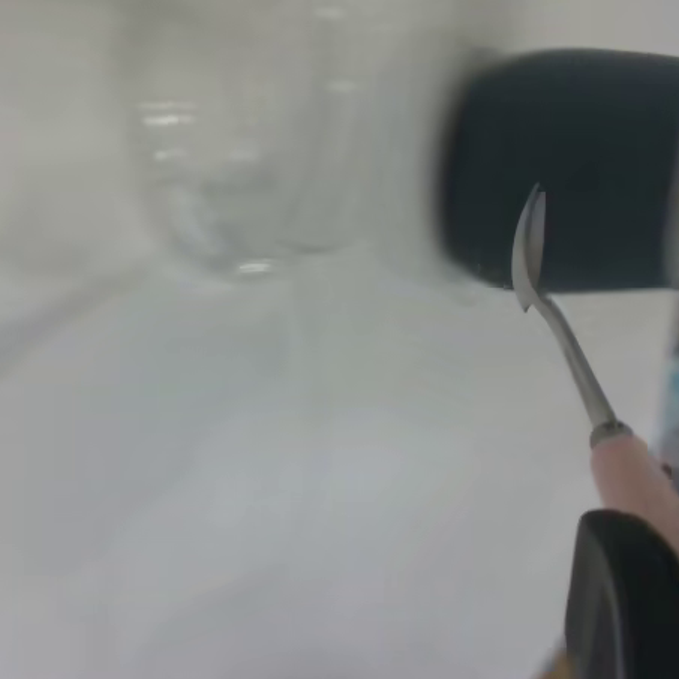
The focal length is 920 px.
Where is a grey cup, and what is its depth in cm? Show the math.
Location: (574, 165)
Edge pixels: (555, 290), (579, 50)
Size in pixels = sqrt((579 - 555)^2 + (290 - 50)^2) = 241 px
Real size ≈ 8.6 cm
Distance from the camera = focal length * real size / size in pixels = 920 * 8.6 / 241 = 32.8 cm
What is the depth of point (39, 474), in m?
0.203
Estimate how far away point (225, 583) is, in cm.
27.4
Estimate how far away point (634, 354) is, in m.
0.696
